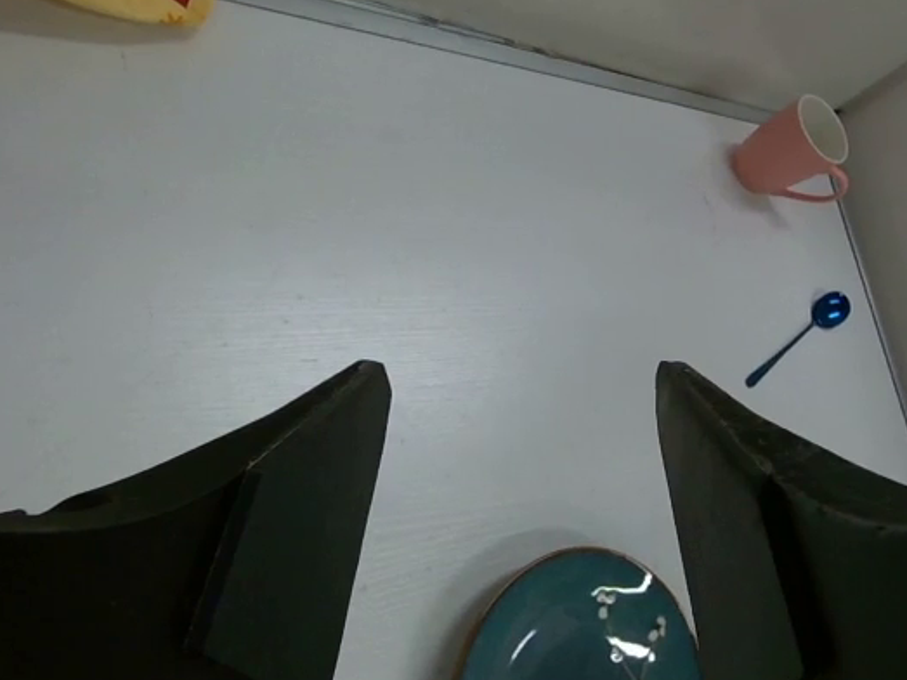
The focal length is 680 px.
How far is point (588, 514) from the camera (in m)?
0.526
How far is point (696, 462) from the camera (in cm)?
11.4
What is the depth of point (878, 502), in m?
0.070
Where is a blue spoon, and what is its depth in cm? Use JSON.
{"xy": [829, 311], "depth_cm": 77.6}
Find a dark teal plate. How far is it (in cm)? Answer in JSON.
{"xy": [583, 632], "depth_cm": 47.1}
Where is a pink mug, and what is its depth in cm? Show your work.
Location: (800, 146)
Edges: (737, 149), (847, 149)
Apparent size = 847 − 737 = 110 px
Real size ≈ 11.5 cm
Distance from the camera = focal length × real size / apparent size = 680 × 11.5 / 110 = 71.1 cm
